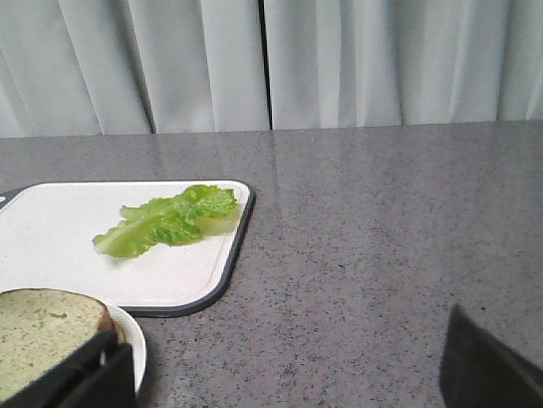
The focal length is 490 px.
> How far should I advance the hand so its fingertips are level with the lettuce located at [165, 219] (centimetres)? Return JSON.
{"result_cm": 39.3}
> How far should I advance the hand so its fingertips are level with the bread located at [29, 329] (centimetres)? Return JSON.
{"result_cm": 21.6}
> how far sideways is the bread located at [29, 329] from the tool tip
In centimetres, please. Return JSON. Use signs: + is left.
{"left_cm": 18.6}
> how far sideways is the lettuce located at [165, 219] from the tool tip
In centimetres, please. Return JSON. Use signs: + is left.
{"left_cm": 12.2}
